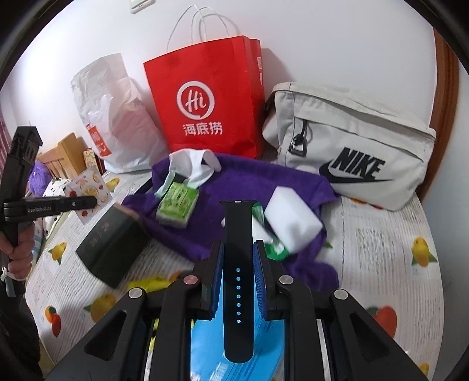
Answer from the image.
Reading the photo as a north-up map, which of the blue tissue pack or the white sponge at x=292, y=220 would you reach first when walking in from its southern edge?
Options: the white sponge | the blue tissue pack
the blue tissue pack
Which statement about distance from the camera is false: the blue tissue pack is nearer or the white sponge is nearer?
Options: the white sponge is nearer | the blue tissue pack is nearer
the white sponge is nearer
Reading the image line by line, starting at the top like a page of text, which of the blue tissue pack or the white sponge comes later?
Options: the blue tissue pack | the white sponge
the blue tissue pack
